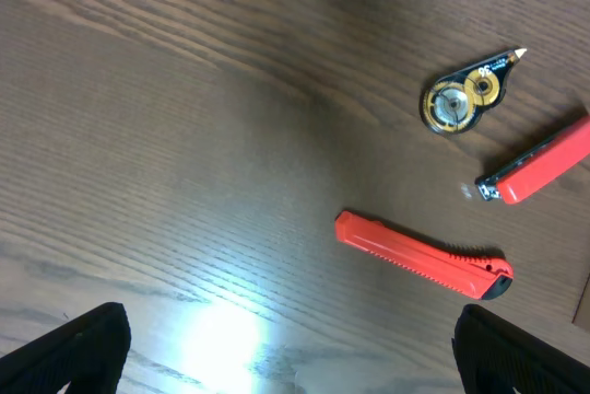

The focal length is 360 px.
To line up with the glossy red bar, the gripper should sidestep right.
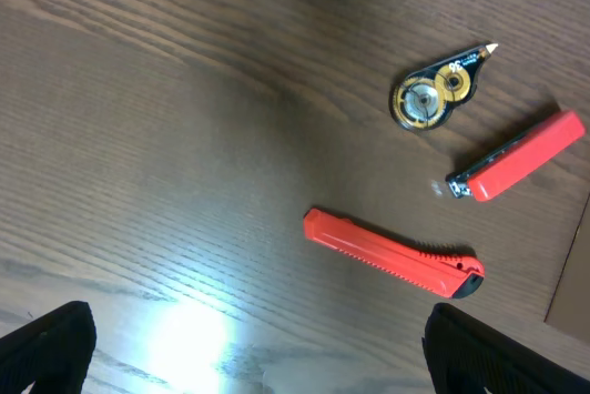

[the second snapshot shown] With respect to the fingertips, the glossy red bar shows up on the right side of the frame.
